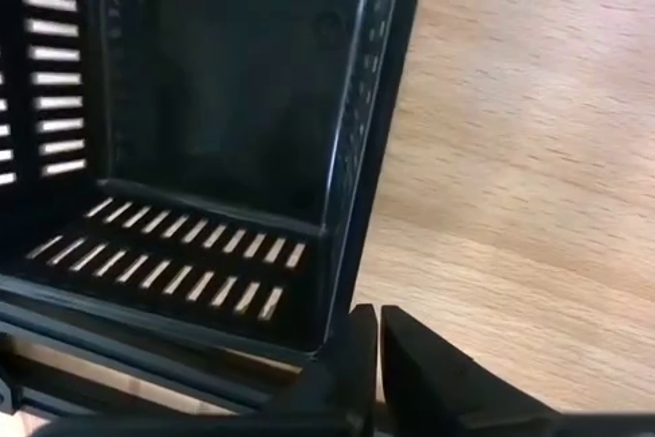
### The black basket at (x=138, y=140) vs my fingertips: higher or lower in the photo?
Higher.

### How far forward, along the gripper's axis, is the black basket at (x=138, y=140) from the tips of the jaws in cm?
11.0cm.

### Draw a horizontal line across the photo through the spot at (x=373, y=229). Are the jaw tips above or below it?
Below.

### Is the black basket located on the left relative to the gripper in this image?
Yes.

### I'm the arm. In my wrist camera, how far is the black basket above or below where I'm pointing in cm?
Up by 3.3cm.

